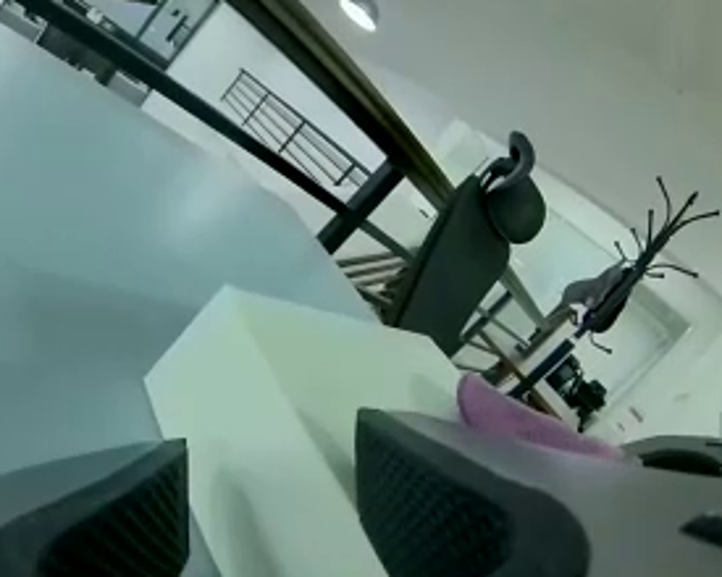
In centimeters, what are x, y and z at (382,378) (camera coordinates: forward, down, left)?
(17.2, 3.9, -0.9)

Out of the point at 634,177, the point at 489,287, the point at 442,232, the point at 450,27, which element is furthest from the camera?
the point at 450,27

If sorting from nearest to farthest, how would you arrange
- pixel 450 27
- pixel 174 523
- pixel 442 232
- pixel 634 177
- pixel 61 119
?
pixel 174 523
pixel 61 119
pixel 442 232
pixel 634 177
pixel 450 27

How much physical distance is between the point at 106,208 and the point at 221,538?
0.212 metres

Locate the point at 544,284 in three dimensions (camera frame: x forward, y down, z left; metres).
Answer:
(4.526, -0.010, -2.108)

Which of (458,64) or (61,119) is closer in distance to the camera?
(61,119)

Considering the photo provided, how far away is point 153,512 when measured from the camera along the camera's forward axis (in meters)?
0.077

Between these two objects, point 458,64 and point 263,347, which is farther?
point 458,64

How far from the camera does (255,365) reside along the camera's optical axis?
13.2cm

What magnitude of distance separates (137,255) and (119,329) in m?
0.068

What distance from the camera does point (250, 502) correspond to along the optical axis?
12.7 cm

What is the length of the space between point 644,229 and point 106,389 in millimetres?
4144

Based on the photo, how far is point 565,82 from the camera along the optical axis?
12.060ft

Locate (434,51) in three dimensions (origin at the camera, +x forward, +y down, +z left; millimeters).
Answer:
(4390, -2869, -1006)

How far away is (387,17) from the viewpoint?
459.1 cm

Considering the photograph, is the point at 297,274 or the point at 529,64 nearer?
the point at 297,274

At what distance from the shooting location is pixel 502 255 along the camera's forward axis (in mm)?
1022

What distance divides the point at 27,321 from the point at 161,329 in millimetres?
75

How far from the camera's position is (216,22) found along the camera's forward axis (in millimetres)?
5440

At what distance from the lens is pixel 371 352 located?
0.183 m

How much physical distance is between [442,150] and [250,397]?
5.181 meters

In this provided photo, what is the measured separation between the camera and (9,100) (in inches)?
7.83

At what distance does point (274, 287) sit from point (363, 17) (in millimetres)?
4858
